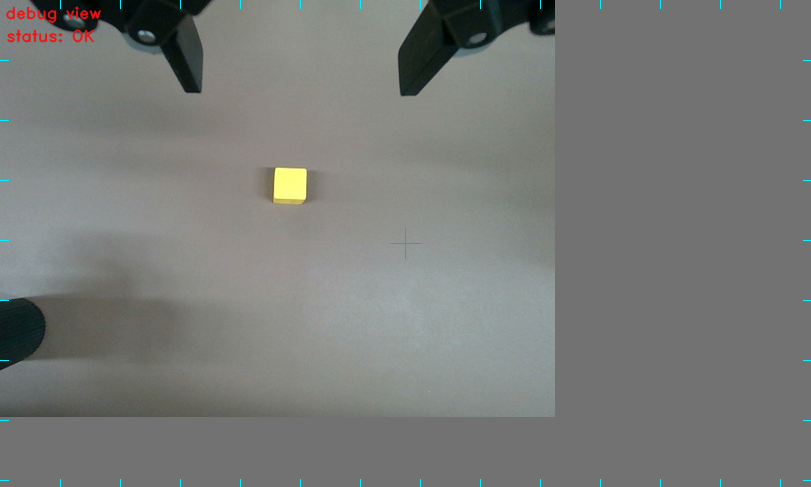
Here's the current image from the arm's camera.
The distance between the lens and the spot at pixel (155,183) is 56.5 cm.
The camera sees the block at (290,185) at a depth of 51.7 cm.
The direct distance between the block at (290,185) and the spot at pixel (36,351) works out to 47.3 cm.
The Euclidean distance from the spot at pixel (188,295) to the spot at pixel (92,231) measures 18.8 cm.
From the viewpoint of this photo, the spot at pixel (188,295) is 54.1 cm away.
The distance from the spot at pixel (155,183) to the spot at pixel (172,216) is 6.3 cm.
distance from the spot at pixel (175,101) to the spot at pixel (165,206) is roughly 18.6 cm
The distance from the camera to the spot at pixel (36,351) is 51.9 cm.
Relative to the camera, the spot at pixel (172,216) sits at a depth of 55.8 cm.
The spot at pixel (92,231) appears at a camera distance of 54.9 cm.
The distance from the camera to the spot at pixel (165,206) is 56.0 cm.
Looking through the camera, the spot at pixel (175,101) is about 58.7 cm away.
